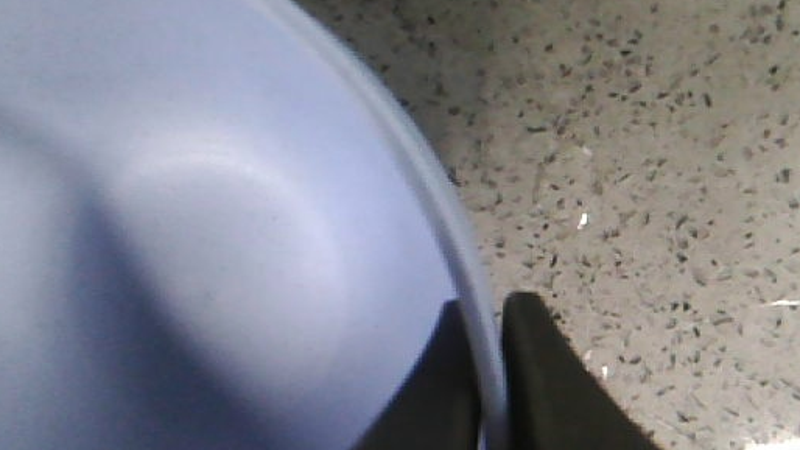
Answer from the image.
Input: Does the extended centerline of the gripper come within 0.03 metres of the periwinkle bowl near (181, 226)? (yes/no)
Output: No
